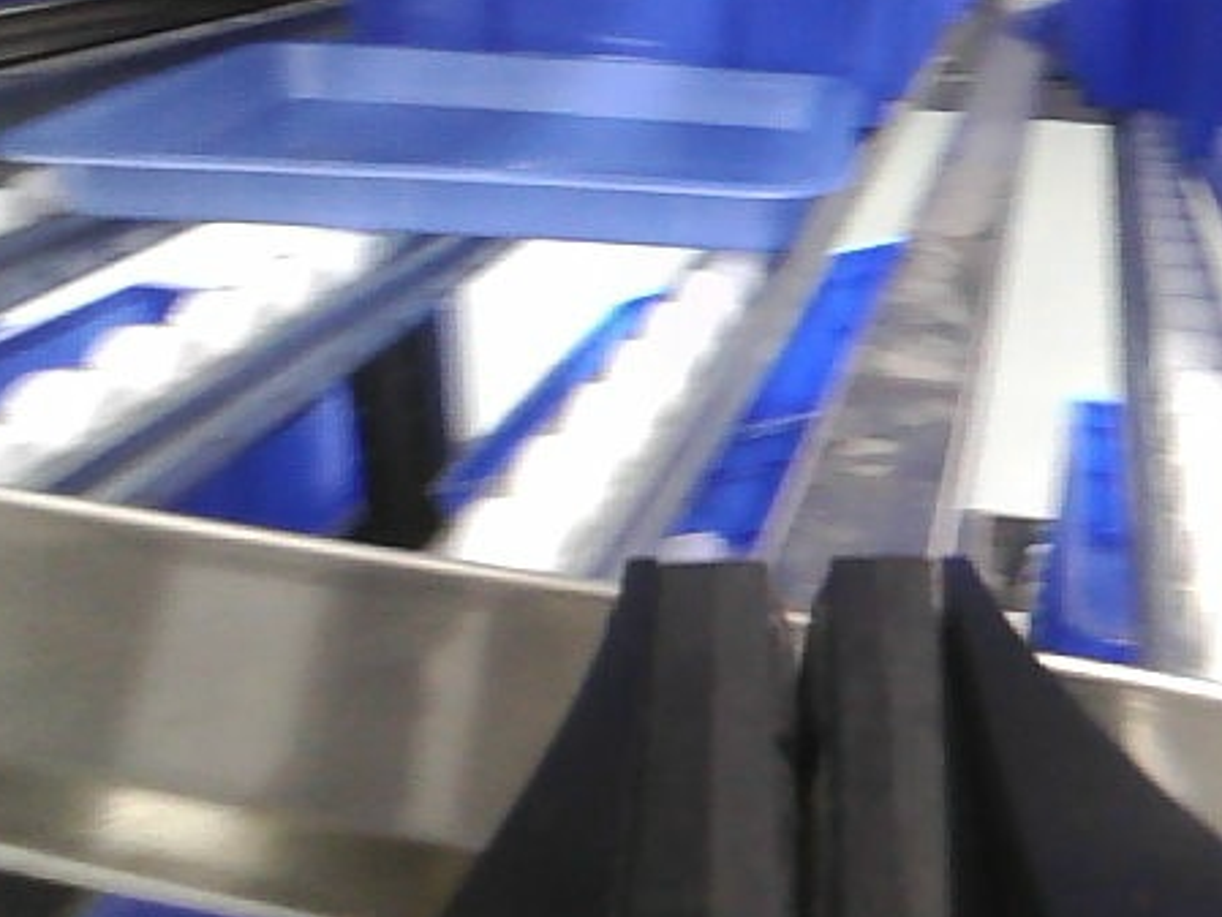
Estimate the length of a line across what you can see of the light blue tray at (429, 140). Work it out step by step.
True span ≈ 32.9 cm
Edge pixels: (40, 121), (848, 162)
Span in the image = √((848 − 40)² + (162 − 121)²) = 809 px
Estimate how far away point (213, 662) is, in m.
0.27
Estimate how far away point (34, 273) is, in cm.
51.5
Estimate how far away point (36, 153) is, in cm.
51.3
